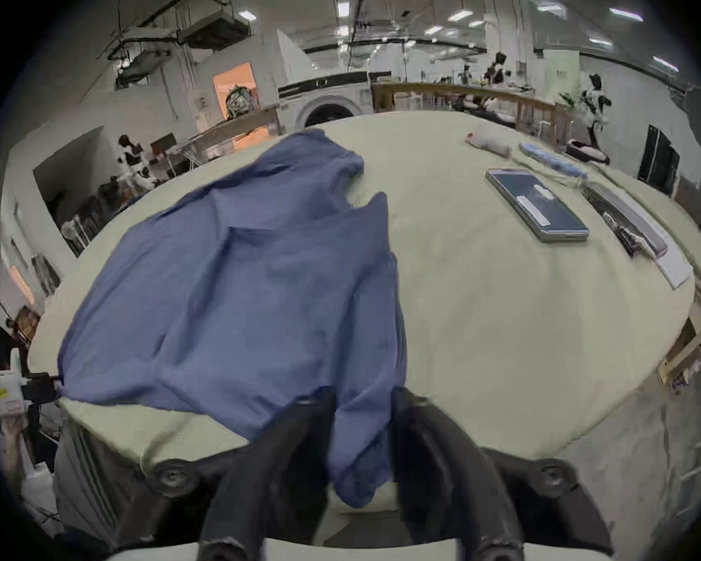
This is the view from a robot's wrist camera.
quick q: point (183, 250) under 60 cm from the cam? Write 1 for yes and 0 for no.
1
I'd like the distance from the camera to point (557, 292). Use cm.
Looks like 12.4 cm.
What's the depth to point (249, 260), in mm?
About 211 mm from the camera.
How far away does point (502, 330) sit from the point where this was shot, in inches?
Around 4.7 in.
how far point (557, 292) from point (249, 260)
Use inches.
Approximately 10.6 in.
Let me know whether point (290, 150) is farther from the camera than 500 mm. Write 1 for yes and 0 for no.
0
